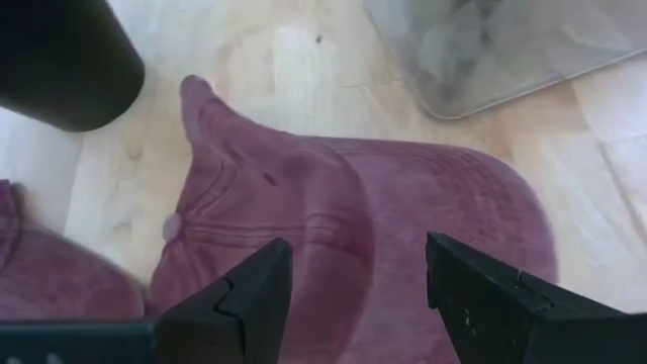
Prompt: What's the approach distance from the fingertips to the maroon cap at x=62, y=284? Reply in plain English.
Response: Approx. 58 millimetres.

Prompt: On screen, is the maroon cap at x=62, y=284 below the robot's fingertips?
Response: Yes.

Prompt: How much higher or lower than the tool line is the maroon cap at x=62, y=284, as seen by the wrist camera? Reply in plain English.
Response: I'd say 61 millimetres down.

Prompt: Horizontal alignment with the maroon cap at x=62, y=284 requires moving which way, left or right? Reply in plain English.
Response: Going by the photo, left.

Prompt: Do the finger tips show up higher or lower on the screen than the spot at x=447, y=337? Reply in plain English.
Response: The finger tips are higher in the photo.

